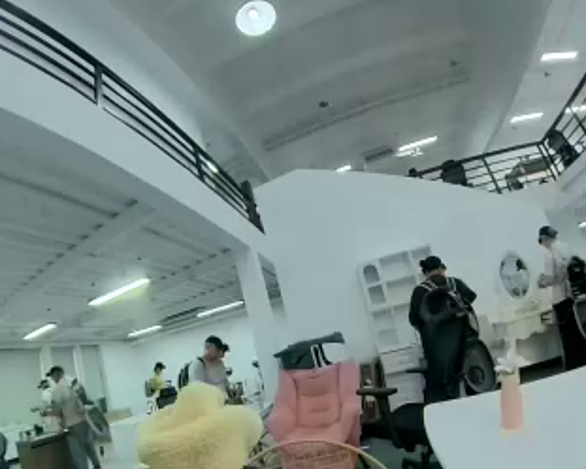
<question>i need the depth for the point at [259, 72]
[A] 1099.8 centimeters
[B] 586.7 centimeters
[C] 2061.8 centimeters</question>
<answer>B</answer>
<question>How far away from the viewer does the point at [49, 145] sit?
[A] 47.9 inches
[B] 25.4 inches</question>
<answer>A</answer>
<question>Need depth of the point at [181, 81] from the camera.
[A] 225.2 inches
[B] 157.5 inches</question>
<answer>B</answer>
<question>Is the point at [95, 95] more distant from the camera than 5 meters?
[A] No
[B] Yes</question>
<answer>A</answer>
